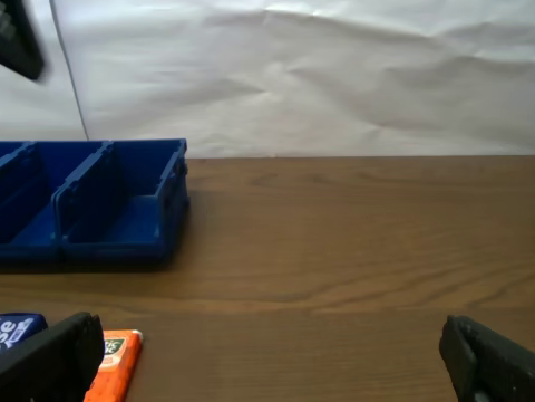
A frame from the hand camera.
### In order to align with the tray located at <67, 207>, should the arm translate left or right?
left

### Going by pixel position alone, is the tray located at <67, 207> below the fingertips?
no

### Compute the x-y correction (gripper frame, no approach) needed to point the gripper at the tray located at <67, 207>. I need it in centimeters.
left by 20.5, down by 9.4

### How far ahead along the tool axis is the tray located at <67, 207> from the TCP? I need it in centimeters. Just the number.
23.0

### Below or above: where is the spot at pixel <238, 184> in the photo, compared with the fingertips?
above

